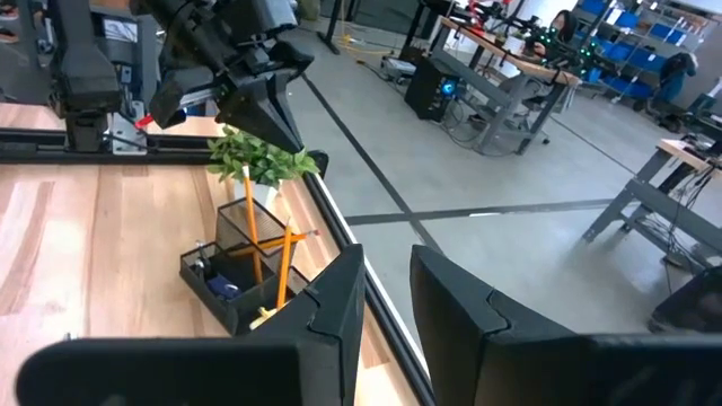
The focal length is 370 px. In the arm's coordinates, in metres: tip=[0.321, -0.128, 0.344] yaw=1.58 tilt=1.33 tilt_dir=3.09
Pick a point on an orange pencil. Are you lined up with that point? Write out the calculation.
Orange pencil: pixel (246, 170)
Where the gripper would land, going straight down: below the image
Offset right in the image ≈ -0.113 m
Offset up in the image ≈ 0.347 m
Image right, in the arm's axes = (cos(yaw), sin(yaw)) = (cos(1.58), sin(1.58)) = (-0.009, 1.000)
Image up, in the arm's axes = (-sin(yaw), cos(yaw)) = (-1.000, -0.009)
Move = offset right × image right + offset up × image up = -0.113 × (-0.009, 1.000) + 0.347 × (-1.000, -0.009) = (-0.346, -0.116) m
New position = tip + move = (0.321, -0.128) + (-0.346, -0.116) = (-0.025, -0.244) m
Distance to move = √((-0.346)² + (-0.116)²) = 0.365 m
Lined up (within 0.02 m)? 0.365 ≥ 0.02, so no
